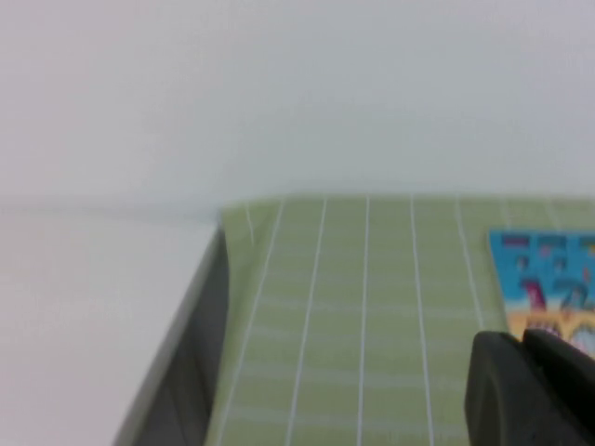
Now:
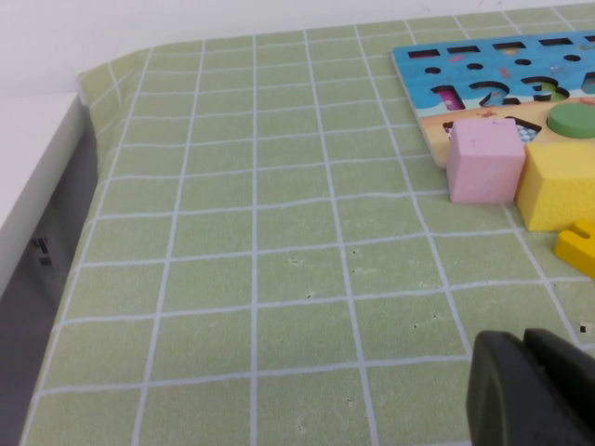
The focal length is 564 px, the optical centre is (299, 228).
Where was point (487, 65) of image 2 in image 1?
[571, 263]
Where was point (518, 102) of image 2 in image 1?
[592, 309]
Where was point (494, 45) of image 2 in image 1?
[580, 241]
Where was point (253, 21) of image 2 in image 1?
[369, 185]
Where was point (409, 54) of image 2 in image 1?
[503, 239]
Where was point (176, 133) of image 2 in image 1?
[300, 293]
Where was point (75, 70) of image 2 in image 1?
[219, 206]
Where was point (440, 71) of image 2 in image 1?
[528, 262]
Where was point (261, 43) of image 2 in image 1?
[373, 206]
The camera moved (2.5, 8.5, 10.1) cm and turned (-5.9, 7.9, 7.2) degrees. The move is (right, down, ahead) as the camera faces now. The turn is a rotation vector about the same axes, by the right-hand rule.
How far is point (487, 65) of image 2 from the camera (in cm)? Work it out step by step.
Match in image 1: (571, 263)
Lens distortion: small
With the camera's turn undone = (571, 263) rotated by (5.9, -7.9, -7.2) degrees = (480, 177)
Parallax in y = 177 - 65 = 112 px
Pixels from centre = 177 - 228 = -51 px
Depth = (focal length * move down - pixels from centre * move ahead) / parallax = (564 * 8.5 - (-51) * 10.1) / 112 = (4794 - (-515.1)) / 112 = 5309.1 / 112 = 47.4 cm
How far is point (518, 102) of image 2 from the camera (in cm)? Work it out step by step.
Match in image 1: (592, 309)
Lens distortion: small
With the camera's turn undone = (592, 309) rotated by (5.9, -7.9, -7.2) degrees = (502, 217)
Parallax in y = 217 - 102 = 115 px
Pixels from centre = 217 - 228 = -11 px
Depth = (focal length * move down - pixels from centre * move ahead) / parallax = (564 * 8.5 - (-11) * 10.1) / 115 = (4794 - (-111.1)) / 115 = 4905.1 / 115 = 42.7 cm
